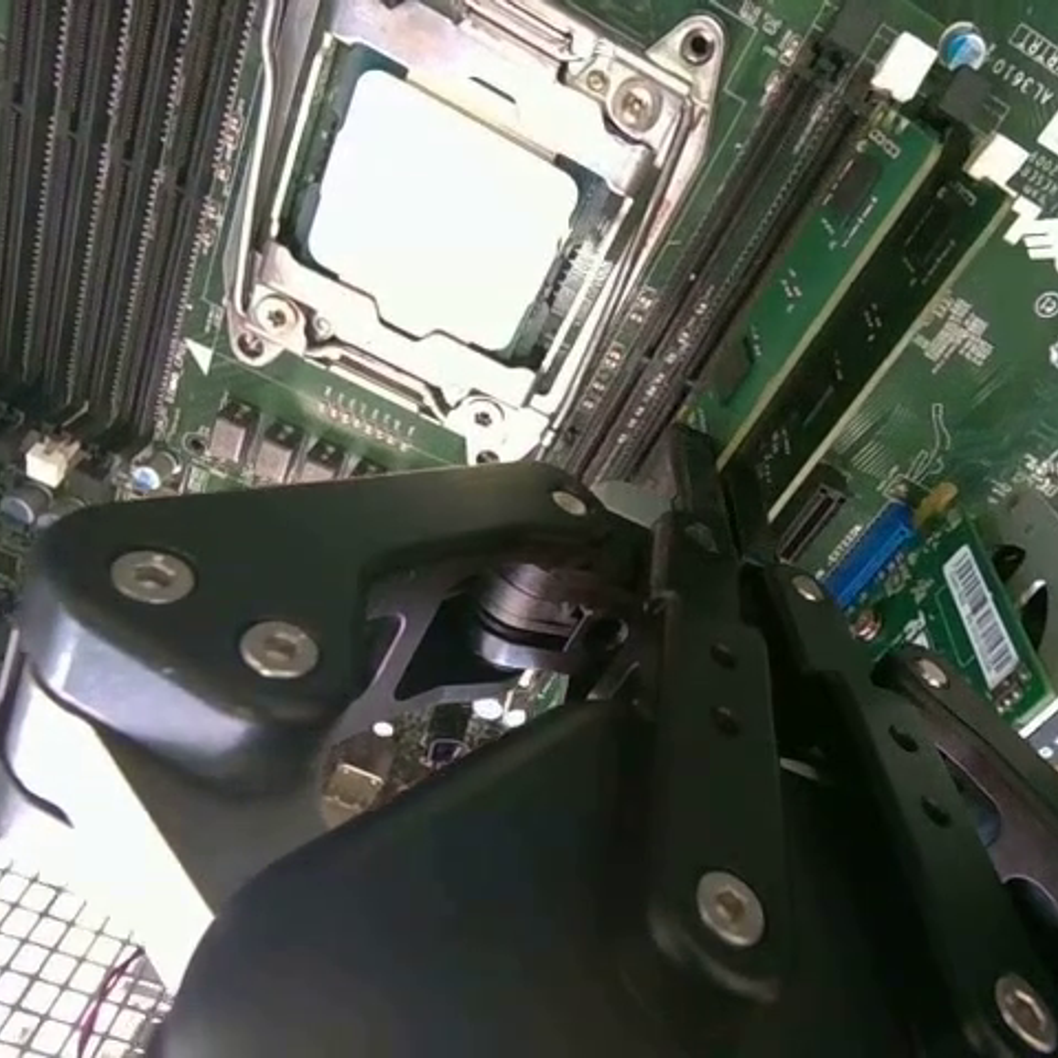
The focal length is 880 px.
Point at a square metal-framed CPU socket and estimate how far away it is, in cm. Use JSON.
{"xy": [470, 188], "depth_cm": 15.8}
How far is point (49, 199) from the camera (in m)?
0.172
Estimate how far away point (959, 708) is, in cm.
11.6
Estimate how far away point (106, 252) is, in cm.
17.5
